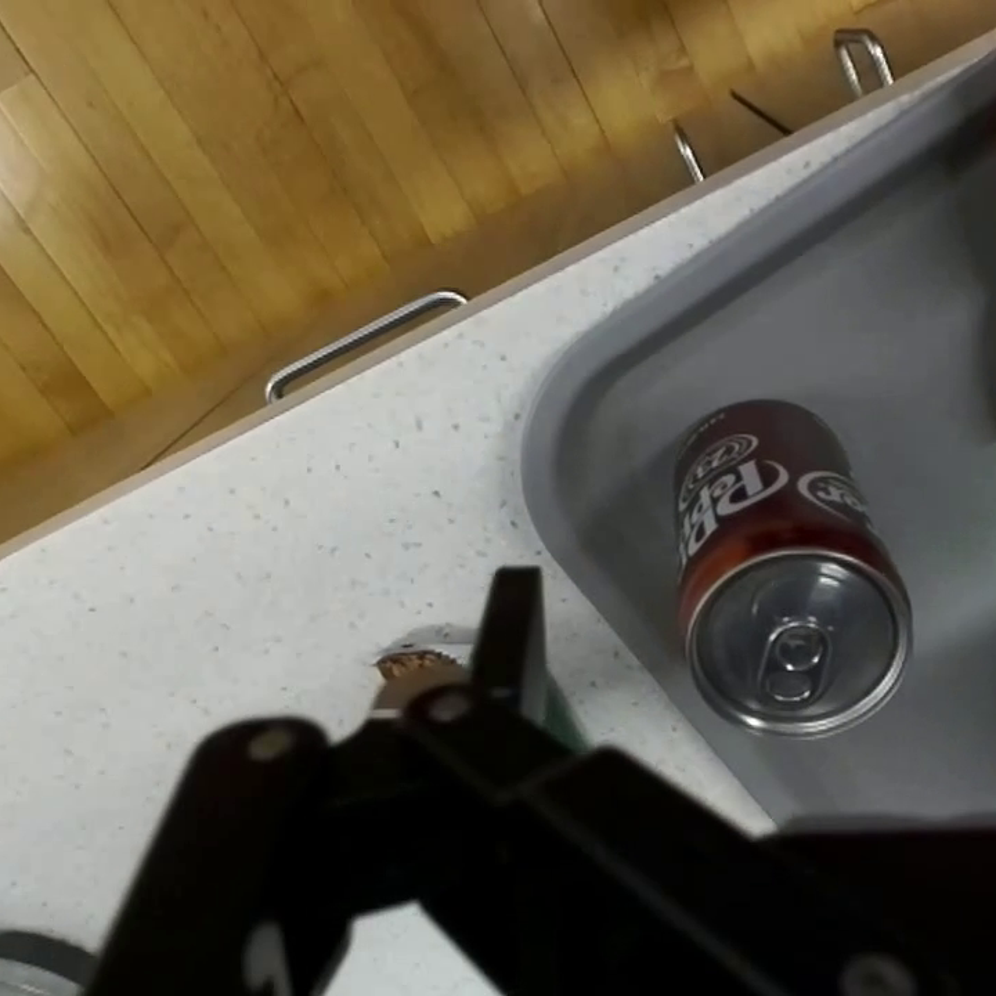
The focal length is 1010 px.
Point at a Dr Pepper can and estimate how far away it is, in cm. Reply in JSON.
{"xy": [791, 592], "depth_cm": 23.8}
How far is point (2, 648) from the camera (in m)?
0.37
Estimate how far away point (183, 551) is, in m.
0.35
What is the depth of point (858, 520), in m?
0.25
